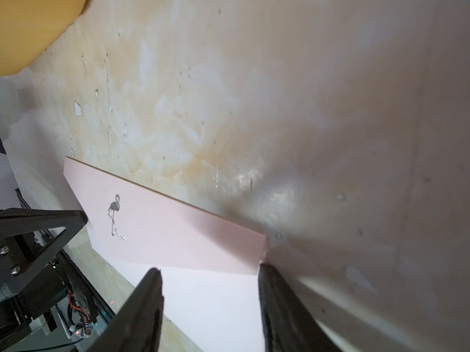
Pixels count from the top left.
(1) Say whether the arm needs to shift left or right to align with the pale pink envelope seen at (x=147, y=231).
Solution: It's left for the pale pink envelope seen at (x=147, y=231).
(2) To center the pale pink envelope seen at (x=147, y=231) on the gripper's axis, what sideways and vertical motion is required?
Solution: To center the pale pink envelope seen at (x=147, y=231) on the tool axis, the gripper moves 4.8 centimetres left and 2.8 centimetres down.
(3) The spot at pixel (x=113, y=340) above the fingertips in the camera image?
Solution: No.
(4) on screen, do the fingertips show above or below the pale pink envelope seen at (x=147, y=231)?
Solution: In the photo, the fingertips are below the pale pink envelope seen at (x=147, y=231).
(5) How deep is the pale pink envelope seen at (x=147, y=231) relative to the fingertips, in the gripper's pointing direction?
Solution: Roughly 5.5 centimetres ahead of the tips.
